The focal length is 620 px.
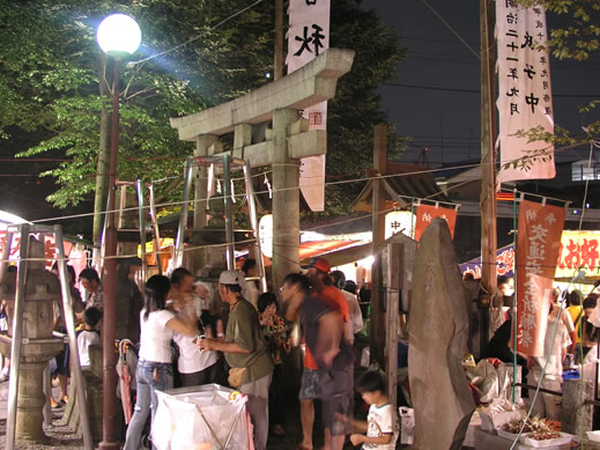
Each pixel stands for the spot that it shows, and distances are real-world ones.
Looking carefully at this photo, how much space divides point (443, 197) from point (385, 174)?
3.89m

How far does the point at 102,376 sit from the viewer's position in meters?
8.62

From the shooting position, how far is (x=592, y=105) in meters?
7.24

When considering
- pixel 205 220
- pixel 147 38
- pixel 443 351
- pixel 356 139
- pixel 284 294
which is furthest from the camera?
pixel 356 139

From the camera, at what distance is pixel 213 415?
611 centimetres

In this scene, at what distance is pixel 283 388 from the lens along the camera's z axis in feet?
31.0

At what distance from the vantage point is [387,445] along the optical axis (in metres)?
6.46

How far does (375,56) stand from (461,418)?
60.3 ft

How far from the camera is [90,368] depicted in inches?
353

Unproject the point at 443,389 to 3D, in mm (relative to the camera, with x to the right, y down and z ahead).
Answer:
(1475, 1689, 6327)

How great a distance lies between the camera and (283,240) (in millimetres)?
10231

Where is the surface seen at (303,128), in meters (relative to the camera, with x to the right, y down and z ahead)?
(0.06, -1.58, 10.16)

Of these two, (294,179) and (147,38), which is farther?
(147,38)

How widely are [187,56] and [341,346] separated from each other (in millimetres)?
11264

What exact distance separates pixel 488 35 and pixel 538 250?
16.6ft

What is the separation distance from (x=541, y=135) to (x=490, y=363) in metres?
3.95

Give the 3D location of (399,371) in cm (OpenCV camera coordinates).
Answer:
(148, 218, 917)

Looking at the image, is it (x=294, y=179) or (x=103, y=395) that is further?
(x=294, y=179)

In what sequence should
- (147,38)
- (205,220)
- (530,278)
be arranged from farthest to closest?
(147,38) → (205,220) → (530,278)

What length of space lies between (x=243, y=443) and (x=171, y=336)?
1.50 meters

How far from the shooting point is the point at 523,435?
6887 mm

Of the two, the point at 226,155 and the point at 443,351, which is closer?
the point at 443,351

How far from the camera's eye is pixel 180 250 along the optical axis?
929 centimetres
